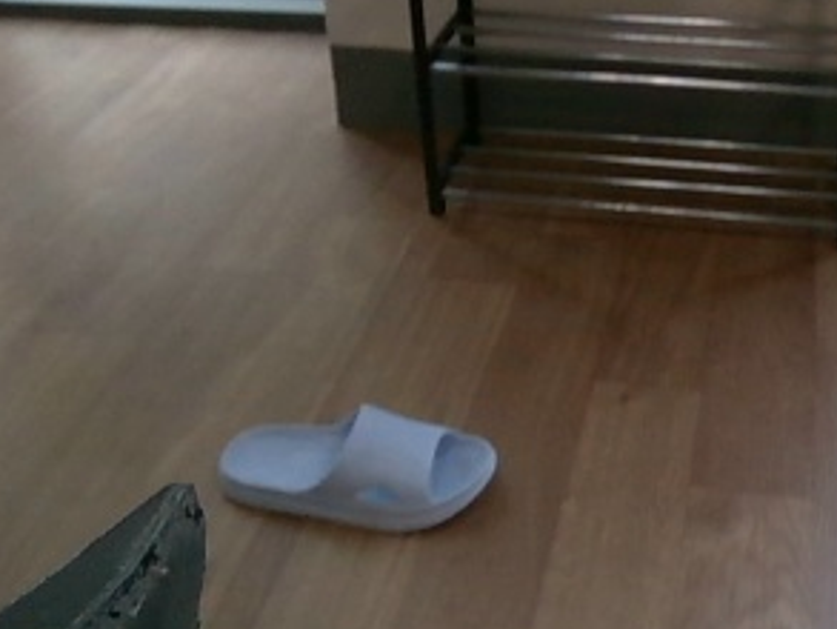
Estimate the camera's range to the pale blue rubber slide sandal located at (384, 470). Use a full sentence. The pale blue rubber slide sandal located at (384, 470) sits 87.4 cm from the camera.
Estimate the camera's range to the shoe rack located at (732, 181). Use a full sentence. The shoe rack located at (732, 181) sits 134.1 cm from the camera.
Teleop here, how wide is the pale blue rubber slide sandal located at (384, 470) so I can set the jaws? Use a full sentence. The real width of the pale blue rubber slide sandal located at (384, 470) is roughly 8.9 cm.
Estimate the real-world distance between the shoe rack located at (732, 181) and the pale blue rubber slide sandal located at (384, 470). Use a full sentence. Measured in 3D, the distance from the shoe rack located at (732, 181) to the pale blue rubber slide sandal located at (384, 470) is 62.6 cm.
